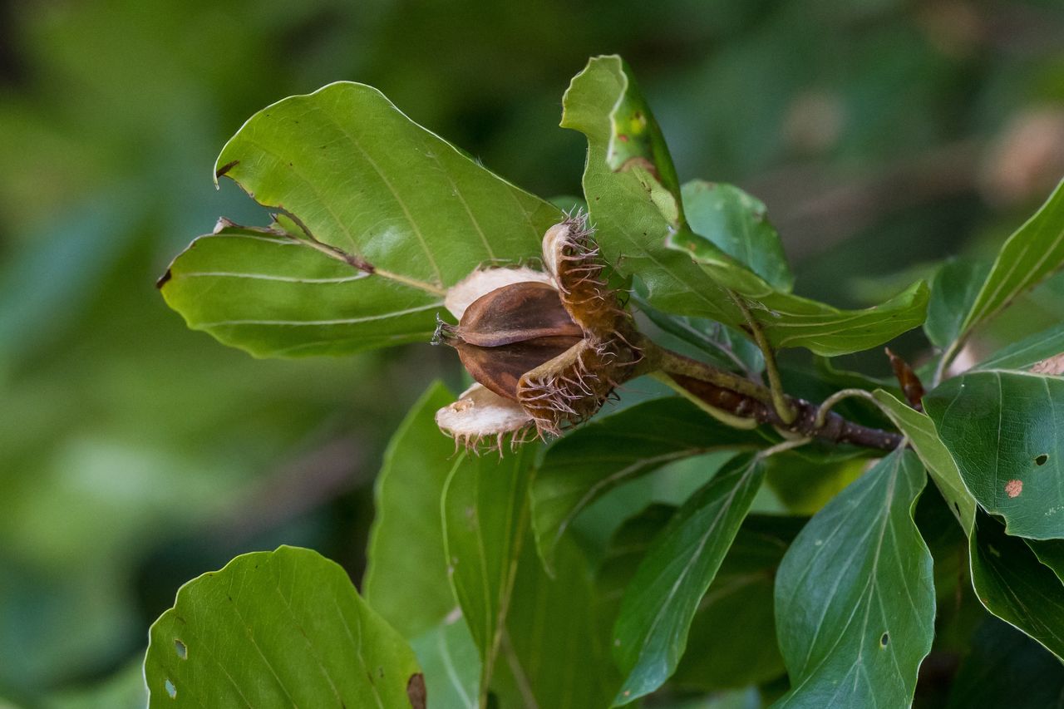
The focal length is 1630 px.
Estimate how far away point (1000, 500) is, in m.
0.16
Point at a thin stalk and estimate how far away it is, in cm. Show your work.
Pixel: (770, 364)
Opposite edges: (730, 291), (790, 423)
Span in the image = sqrt((790 - 730)^2 + (423 - 291)^2) = 145 px
Actual span: about 1.6 cm
Distance from the camera = focal length * actual span / span in the image = 1630 * 1.6 / 145 = 18.0 cm
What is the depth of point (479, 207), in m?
0.17
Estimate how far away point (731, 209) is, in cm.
20.5
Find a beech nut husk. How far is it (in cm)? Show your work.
Pixel: (539, 344)
Opposite edges: (475, 448), (596, 248)
Span in the image = sqrt((596 - 475)^2 + (448 - 248)^2) = 234 px
Actual span: about 2.4 cm
Distance from the camera = focal length * actual span / span in the image = 1630 * 2.4 / 234 = 16.7 cm
